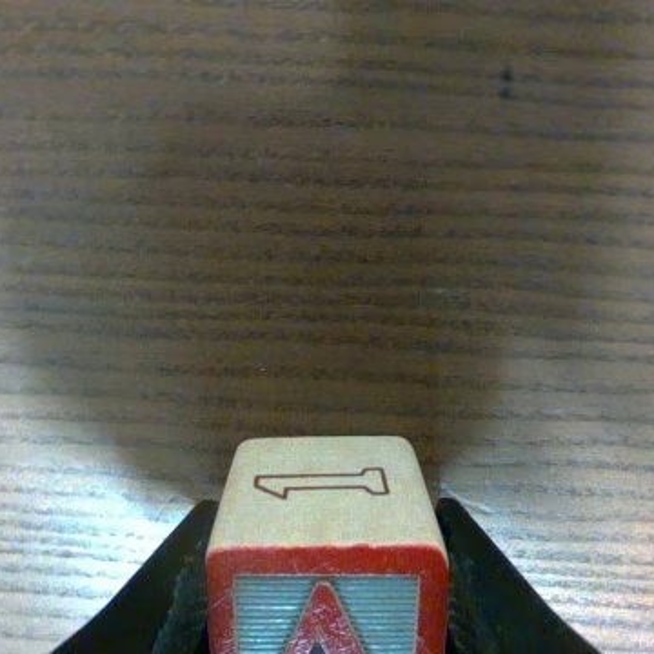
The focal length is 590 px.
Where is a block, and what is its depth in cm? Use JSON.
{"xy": [324, 554], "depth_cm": 7.0}
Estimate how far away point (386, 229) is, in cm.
9.0
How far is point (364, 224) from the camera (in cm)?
9.0
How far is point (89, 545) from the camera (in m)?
0.105
